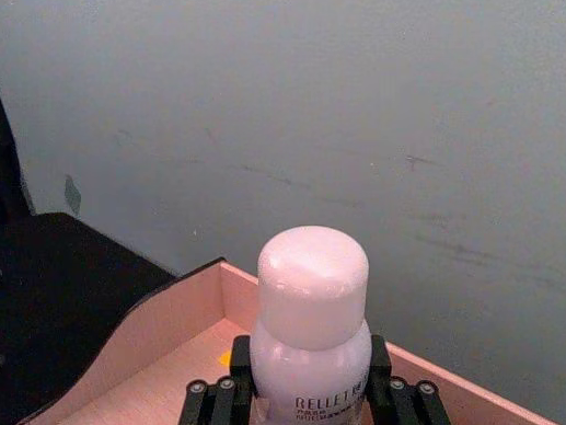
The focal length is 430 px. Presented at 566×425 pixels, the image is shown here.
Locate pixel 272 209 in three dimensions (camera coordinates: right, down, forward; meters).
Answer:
(-0.011, -0.003, 0.422)

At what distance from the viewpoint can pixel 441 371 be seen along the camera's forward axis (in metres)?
0.235

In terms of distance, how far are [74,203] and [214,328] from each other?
50.8 centimetres

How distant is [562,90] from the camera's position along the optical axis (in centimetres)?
23.4

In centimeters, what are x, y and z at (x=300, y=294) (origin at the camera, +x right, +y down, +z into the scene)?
(0.5, 2.3, 12.0)

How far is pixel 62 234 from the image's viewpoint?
705mm

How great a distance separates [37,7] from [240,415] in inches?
26.04

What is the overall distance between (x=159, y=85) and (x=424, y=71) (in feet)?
0.992

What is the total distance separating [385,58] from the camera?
0.295 metres

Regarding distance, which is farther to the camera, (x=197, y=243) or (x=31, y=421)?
(x=197, y=243)

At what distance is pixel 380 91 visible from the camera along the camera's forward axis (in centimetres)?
30.6

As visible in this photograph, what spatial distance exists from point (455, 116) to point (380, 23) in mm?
81

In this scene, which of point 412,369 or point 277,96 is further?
point 277,96

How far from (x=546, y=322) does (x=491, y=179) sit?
104 mm

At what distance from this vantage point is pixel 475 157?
27.8 centimetres

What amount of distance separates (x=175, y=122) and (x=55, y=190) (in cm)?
43.6

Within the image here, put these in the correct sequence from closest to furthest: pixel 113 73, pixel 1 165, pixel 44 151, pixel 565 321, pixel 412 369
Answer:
pixel 412 369 < pixel 565 321 < pixel 113 73 < pixel 44 151 < pixel 1 165

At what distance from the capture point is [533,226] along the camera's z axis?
268mm

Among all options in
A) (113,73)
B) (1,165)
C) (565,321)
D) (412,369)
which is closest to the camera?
(412,369)

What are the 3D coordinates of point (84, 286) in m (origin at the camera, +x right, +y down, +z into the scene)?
(-0.261, 0.098, 0.568)

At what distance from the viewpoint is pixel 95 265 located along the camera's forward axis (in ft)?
2.013

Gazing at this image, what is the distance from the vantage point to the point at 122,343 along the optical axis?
29.5 centimetres

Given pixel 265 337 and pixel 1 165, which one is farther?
pixel 1 165
